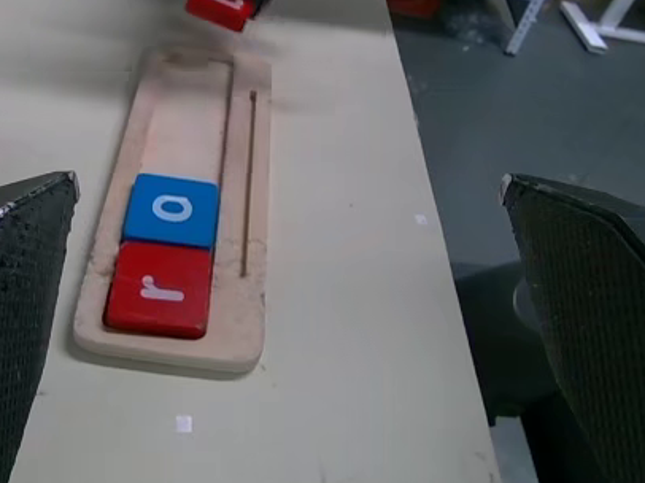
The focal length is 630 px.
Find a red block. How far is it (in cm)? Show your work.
Position in the image: (161, 286)
Edges: (114, 284), (208, 295)
Span in the image = sqrt((208 - 114)^2 + (295 - 284)^2) = 95 px
Real span ≈ 3.2 cm
Depth = focal length * real span / span in the image = 630 * 3.2 / 95 = 21.2 cm
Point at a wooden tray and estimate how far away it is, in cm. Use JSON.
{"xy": [199, 112], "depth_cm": 29.4}
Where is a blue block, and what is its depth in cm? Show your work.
Position in the image: (172, 210)
Edges: (129, 205), (217, 216)
Span in the image = sqrt((217 - 129)^2 + (216 - 205)^2) = 89 px
Real span ≈ 3.3 cm
Depth = focal length * real span / span in the image = 630 * 3.3 / 89 = 23.4 cm
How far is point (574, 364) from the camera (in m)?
0.080
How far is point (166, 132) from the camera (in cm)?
27.9
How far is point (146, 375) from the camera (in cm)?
20.0
